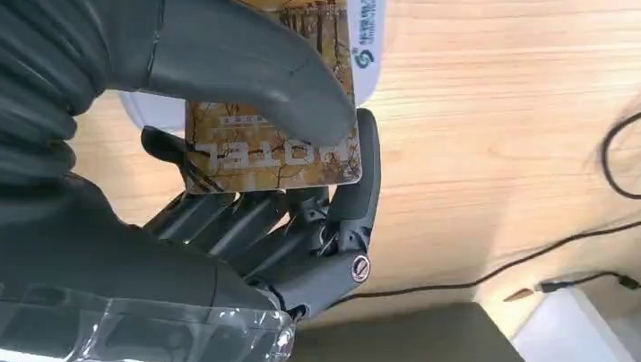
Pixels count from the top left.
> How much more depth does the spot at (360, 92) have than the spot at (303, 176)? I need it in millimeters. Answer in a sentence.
Compared with the spot at (303, 176), the spot at (360, 92) is farther from the lens by 89 millimetres.
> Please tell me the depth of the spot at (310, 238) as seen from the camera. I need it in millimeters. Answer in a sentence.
The spot at (310, 238) lies at roughly 132 millimetres from the camera.
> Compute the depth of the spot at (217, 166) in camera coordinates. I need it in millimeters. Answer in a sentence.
From where the picture was taken, the spot at (217, 166) is about 124 millimetres away.
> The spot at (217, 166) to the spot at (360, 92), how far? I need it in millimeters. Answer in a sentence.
Measured in 3D, the distance from the spot at (217, 166) to the spot at (360, 92) is 115 millimetres.
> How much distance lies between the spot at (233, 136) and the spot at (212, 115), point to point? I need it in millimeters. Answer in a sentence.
distance from the spot at (233, 136) to the spot at (212, 115) is roughly 9 millimetres
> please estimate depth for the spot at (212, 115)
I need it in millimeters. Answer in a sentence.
Along the camera's viewing axis, the spot at (212, 115) is 124 millimetres out.
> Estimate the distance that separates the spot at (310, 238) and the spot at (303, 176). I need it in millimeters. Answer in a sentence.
Measured point to point, the spot at (310, 238) and the spot at (303, 176) are 22 millimetres apart.
